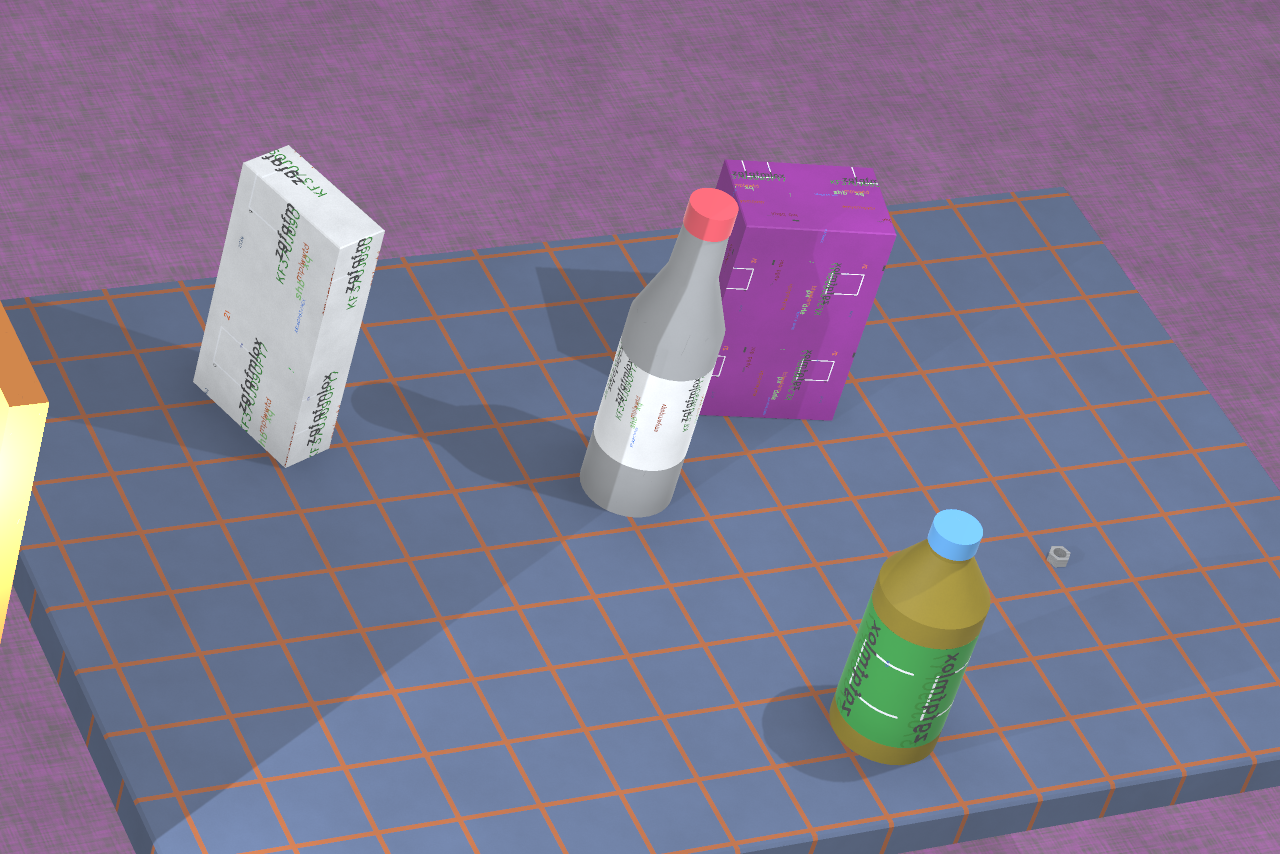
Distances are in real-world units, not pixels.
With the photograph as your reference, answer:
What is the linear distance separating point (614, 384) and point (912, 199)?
1.432 m

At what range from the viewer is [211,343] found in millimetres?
2930

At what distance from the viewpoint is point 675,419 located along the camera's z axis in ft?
9.548

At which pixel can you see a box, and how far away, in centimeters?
(287, 305), 286.1 centimeters

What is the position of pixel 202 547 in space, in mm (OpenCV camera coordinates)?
(-263, 72, 2850)

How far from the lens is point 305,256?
2.831 metres

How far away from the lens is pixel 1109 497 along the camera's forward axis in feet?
10.117

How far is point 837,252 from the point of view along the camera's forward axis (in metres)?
2.974

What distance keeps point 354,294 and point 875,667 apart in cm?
38.4

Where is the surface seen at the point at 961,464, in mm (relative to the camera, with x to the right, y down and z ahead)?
(208, 24, 3074)

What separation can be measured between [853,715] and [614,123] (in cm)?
152.7

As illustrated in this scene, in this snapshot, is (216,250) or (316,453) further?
(216,250)

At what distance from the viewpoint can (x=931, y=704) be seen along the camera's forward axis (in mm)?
2819

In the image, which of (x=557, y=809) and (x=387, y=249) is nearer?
(x=557, y=809)

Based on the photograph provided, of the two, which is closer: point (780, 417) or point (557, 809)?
point (557, 809)

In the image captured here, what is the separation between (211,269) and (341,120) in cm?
25.6

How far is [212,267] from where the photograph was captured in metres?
4.011

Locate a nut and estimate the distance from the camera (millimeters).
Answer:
(1060,553), 3026 millimeters

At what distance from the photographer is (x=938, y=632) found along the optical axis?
9.110ft
